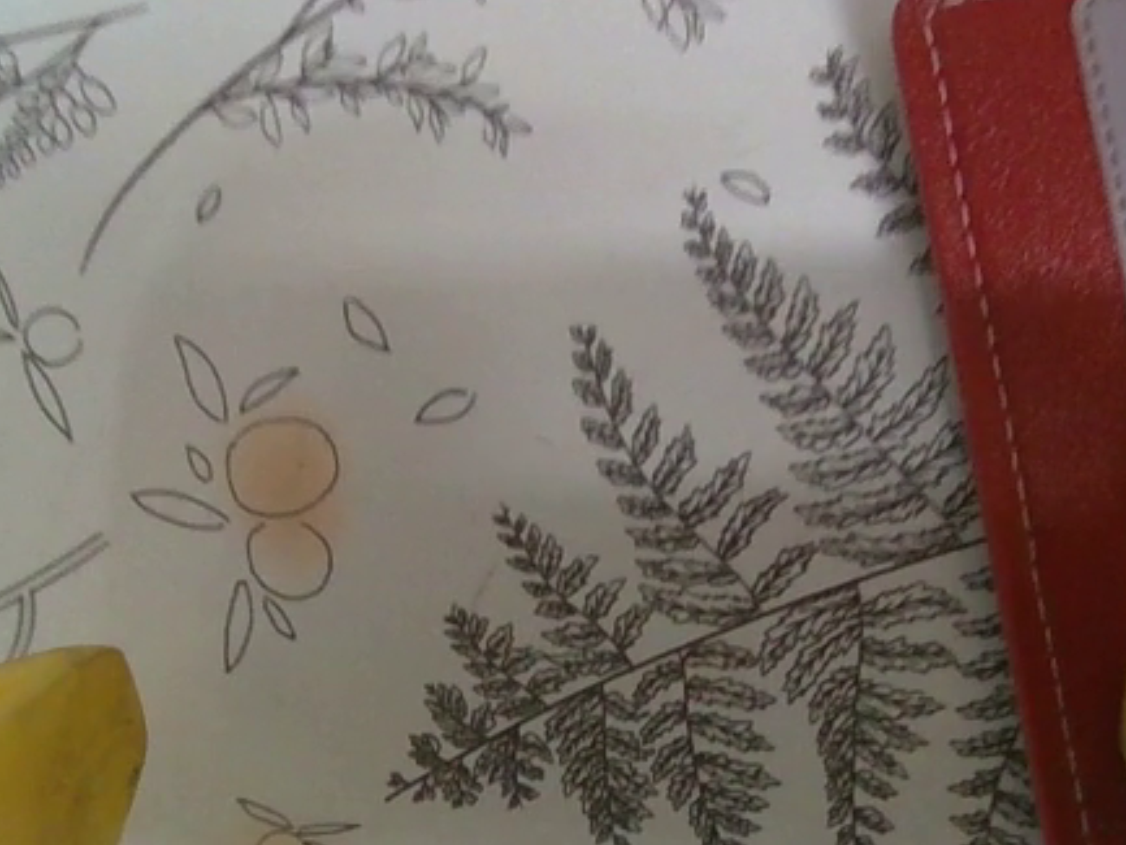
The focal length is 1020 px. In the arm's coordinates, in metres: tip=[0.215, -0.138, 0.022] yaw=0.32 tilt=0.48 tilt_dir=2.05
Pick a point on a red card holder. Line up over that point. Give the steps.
Red card holder: pixel (1098, 568)
Spot straight below the gripper: (640, 646)
Gap right in the picture ≈ 0.045 m
Gap up in the picture ≈ 0.011 m
Picture right, in the arm's axes = (cos(yaw), sin(yaw)) = (cos(0.32), sin(0.32)) = (0.949, 0.315)
Picture up, in the arm's axes = (-sin(yaw), cos(yaw)) = (-0.315, 0.949)
Move = gap right × picture right + gap up × picture up = 0.045 × (0.949, 0.315) + 0.011 × (-0.315, 0.949) = (0.039, 0.025) m
Goal = tip + move = (0.215, -0.138) + (0.039, 0.025) = (0.254, -0.113) m
Distance to move = √(0.039² + 0.025²) = 0.046 m
Already lined up (within 0.02 m)? 0.046 ≥ 0.02, so no
